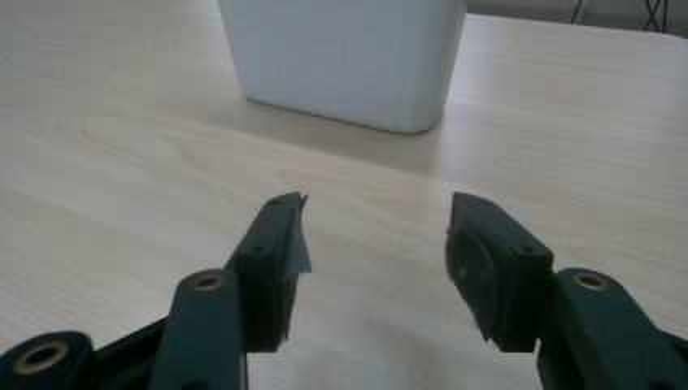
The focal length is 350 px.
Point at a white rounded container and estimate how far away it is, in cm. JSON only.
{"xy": [344, 60], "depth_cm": 20.2}
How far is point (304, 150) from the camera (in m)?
0.211
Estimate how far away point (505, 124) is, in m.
0.230
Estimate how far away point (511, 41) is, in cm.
33.8
